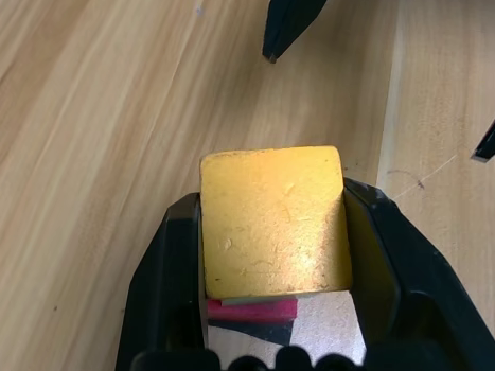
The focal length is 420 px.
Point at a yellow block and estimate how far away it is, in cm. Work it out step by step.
Position in the image: (273, 214)
Edge pixels: (271, 150), (279, 295)
Span in the image = √((279 - 271)² + (295 - 150)²) = 145 px
True span ≈ 4.1 cm
Distance from the camera = focal length · true span / span in the image = 420 · 4.1 / 145 = 11.9 cm
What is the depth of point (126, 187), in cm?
24.4
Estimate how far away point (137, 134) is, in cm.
25.6
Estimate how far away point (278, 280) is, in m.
0.111
